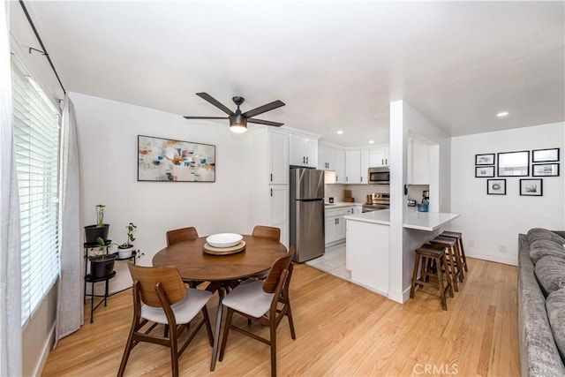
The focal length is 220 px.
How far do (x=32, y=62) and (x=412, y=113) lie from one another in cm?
354

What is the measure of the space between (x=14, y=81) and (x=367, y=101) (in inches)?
114

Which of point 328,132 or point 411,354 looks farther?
point 328,132

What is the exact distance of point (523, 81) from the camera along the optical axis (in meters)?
2.08

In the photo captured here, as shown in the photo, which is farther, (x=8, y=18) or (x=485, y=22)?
(x=485, y=22)

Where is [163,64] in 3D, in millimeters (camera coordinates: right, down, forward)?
(-976, -1023, 1833)

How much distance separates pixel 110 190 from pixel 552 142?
624cm

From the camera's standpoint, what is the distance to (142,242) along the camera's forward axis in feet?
9.41

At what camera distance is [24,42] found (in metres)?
1.35

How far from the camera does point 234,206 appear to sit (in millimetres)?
3758

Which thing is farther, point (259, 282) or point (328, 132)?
point (328, 132)

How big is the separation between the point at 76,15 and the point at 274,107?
1345 millimetres

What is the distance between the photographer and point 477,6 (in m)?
1.22

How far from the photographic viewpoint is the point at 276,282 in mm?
1656

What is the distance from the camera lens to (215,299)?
8.70 ft

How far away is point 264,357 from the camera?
69.7 inches

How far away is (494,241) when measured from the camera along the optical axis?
12.7ft

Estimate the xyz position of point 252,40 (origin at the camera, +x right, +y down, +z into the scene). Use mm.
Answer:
(-207, -1009, 1517)

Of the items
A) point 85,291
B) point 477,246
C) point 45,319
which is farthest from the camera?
point 477,246

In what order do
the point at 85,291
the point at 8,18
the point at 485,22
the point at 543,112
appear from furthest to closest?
the point at 543,112 → the point at 85,291 → the point at 485,22 → the point at 8,18

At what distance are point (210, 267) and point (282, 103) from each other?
1445 millimetres

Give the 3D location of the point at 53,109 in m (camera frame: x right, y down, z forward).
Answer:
(-2.00, -0.69, 1.95)

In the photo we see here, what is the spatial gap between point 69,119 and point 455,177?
5718 millimetres
